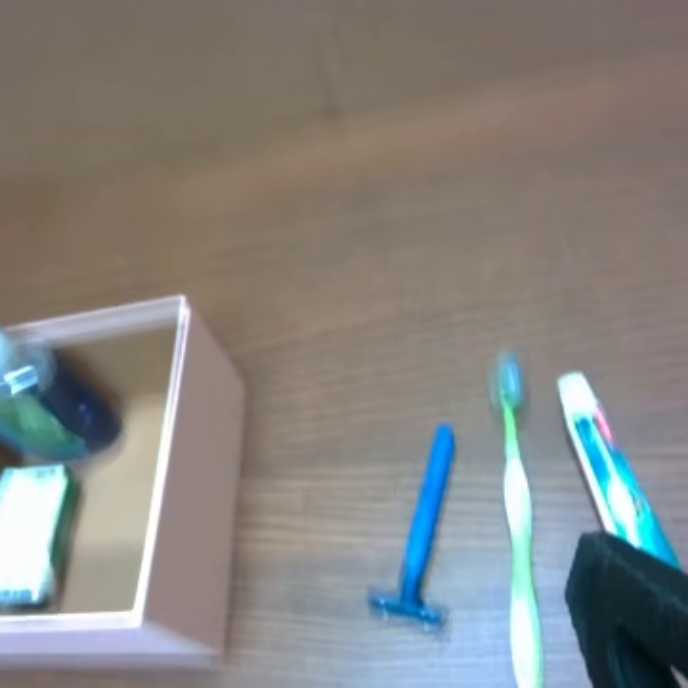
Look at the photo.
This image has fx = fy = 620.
The green toothbrush is located 32 centimeters from the end effector's fingertips.
Measured left/right from the fingertips, the bottle sits 16 centimeters left.
The along-axis distance from the fingertips to the blue handle at [430, 503] works out to 21 centimeters.
